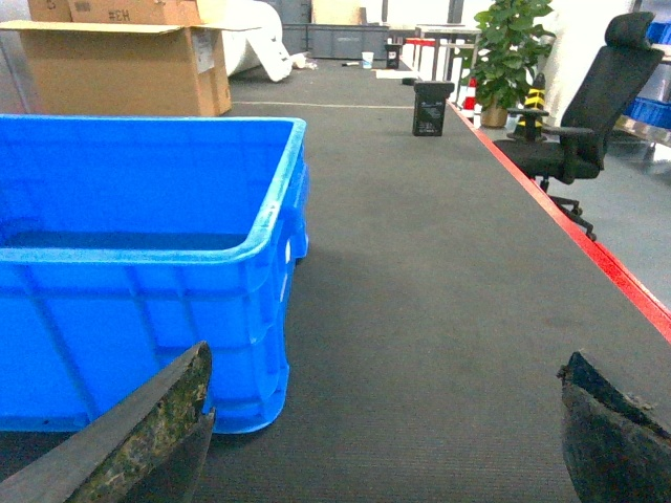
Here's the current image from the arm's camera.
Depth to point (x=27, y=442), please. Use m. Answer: Roughly 0.319 m
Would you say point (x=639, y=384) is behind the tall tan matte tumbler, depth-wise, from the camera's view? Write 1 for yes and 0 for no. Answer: Not visible
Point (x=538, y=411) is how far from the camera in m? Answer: Roughly 0.352 m
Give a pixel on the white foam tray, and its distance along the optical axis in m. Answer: Not in the image
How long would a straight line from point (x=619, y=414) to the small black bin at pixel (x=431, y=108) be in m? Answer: Roughly 1.124 m
